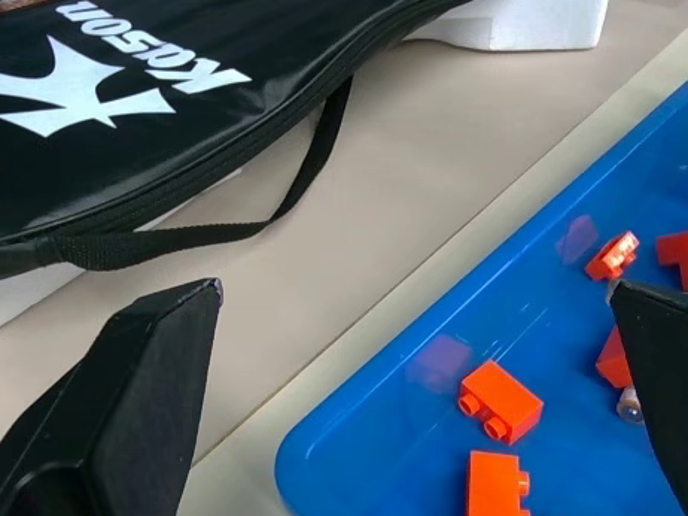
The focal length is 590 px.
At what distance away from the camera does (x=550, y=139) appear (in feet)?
1.30

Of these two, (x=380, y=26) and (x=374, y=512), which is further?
(x=380, y=26)

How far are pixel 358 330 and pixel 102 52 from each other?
201 mm

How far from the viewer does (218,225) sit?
27.3cm

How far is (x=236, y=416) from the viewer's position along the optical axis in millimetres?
251

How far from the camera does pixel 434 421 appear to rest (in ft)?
0.77

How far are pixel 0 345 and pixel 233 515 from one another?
0.488 ft

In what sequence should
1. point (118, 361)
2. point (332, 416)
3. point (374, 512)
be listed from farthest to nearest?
point (374, 512)
point (332, 416)
point (118, 361)

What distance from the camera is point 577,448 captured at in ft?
0.74

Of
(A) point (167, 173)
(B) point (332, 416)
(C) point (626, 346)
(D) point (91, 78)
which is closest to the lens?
(C) point (626, 346)

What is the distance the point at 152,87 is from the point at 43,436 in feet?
0.85

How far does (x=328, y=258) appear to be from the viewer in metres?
0.32

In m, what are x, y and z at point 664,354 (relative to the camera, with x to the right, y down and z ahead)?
(0.046, 0.014, 0.082)

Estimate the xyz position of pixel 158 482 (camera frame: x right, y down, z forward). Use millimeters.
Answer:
(-23, 28, 73)

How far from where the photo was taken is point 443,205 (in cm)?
35.1

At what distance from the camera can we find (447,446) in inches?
9.08

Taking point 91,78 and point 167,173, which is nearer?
point 167,173

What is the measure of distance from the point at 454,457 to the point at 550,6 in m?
0.39

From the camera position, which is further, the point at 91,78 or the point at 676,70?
the point at 676,70

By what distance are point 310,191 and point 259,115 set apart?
9.3 cm

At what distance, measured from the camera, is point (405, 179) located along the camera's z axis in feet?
1.22

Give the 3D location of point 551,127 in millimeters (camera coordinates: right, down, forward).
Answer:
(146, -92, 409)

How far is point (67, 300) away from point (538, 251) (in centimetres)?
23.0
